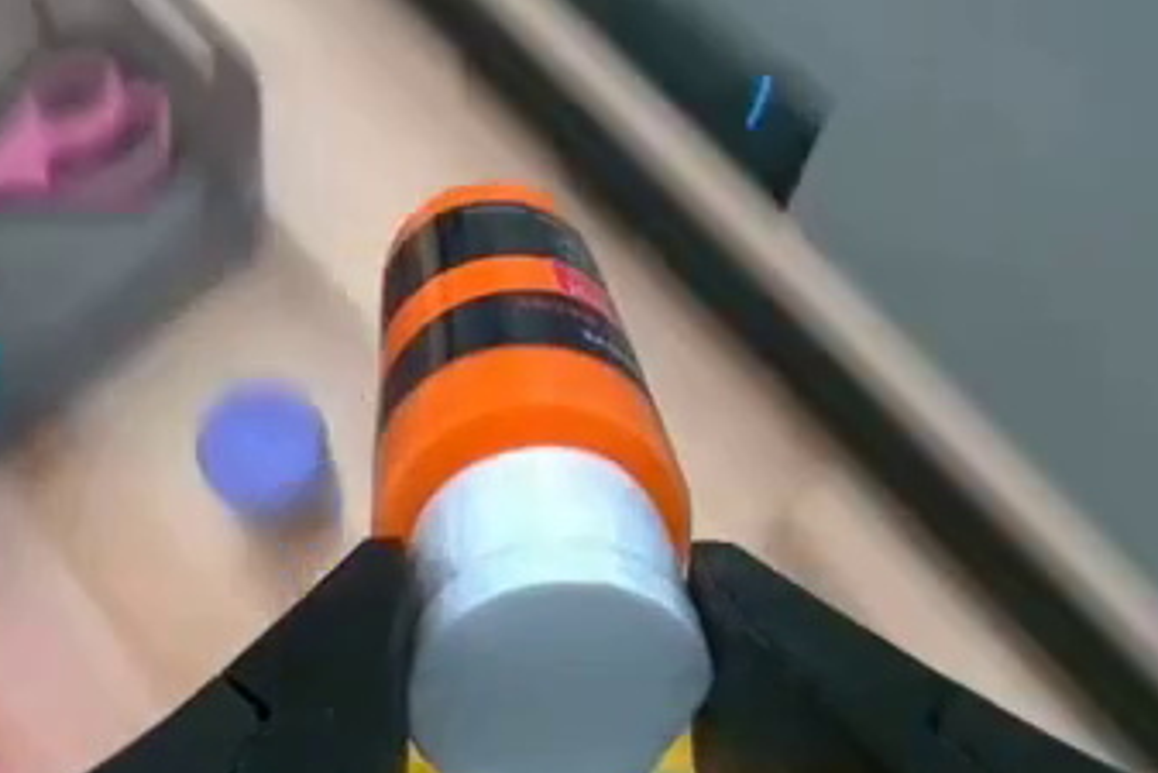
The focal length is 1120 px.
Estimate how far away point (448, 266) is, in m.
0.146
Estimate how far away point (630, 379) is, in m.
0.126
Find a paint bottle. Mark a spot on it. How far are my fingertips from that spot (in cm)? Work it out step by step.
Where the fingertips would meet: pixel (552, 587), depth ≈ 10.9 cm
Paint bottle: pixel (530, 489), depth ≈ 10.5 cm
Ahead = object depth - fingertip depth = 10.5 - 10.9 = -0.4 cm
Right of the fingertips ≈ -0.2 cm
Down from the fingertips ≈ -1.0 cm
Total distance = sqrt(ahead^2 + right^2 + down^2) = sqrt((-0.4)^2 + (-0.2)^2 + (-1.0)^2) = 1.1 cm
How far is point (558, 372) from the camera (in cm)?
12.0
